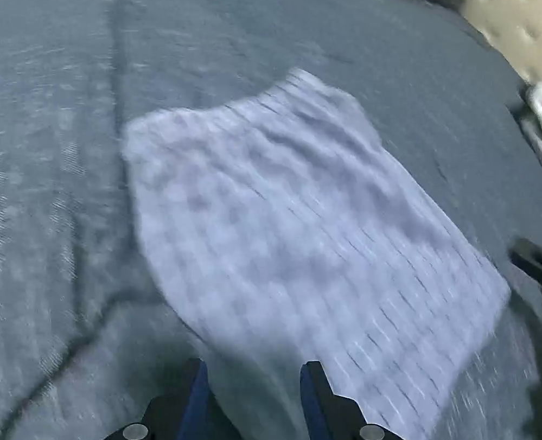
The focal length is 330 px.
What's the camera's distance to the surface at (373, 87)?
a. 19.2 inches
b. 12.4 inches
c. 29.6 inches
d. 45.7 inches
b
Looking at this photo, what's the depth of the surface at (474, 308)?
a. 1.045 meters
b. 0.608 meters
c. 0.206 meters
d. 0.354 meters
c
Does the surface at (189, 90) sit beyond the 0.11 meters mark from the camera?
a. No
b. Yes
b
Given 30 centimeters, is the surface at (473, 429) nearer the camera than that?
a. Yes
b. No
a
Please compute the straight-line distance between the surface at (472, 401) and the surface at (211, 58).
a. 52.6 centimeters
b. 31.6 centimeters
b
